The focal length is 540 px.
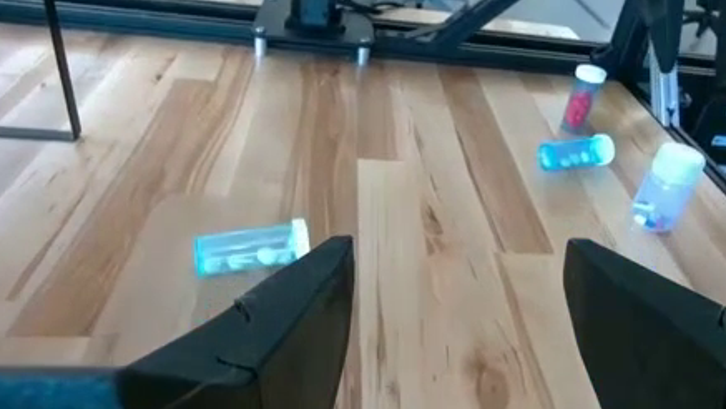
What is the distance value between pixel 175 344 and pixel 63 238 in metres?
0.31

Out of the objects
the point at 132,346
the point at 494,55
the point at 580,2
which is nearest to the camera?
the point at 132,346

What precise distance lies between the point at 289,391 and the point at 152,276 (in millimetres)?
268

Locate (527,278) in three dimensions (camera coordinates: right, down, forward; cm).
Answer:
(10.5, 4.7, 33.6)

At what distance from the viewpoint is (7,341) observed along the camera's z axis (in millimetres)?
277

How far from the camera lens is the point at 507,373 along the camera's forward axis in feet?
0.92

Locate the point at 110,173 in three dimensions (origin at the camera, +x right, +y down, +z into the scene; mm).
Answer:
(-171, -22, 386)

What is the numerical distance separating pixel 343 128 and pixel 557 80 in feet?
0.92

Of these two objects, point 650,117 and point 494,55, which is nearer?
point 650,117

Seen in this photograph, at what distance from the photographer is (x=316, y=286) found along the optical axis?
0.08m

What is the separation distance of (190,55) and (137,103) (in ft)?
0.35

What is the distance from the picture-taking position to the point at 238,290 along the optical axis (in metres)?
0.31

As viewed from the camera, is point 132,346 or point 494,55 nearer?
point 132,346

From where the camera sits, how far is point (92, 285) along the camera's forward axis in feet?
1.01

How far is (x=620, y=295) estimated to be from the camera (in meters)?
0.08

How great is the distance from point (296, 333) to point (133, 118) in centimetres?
41.9

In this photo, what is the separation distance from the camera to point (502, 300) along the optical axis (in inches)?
12.60

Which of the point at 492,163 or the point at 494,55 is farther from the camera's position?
the point at 494,55

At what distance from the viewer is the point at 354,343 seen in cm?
28.9

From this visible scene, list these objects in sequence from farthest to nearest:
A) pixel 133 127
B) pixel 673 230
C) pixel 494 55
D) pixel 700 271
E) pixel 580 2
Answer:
pixel 580 2 → pixel 494 55 → pixel 133 127 → pixel 673 230 → pixel 700 271

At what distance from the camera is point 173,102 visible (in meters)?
0.47

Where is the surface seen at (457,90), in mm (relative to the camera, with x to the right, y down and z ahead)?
(98, -118, 543)

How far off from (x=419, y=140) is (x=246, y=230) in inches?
6.91
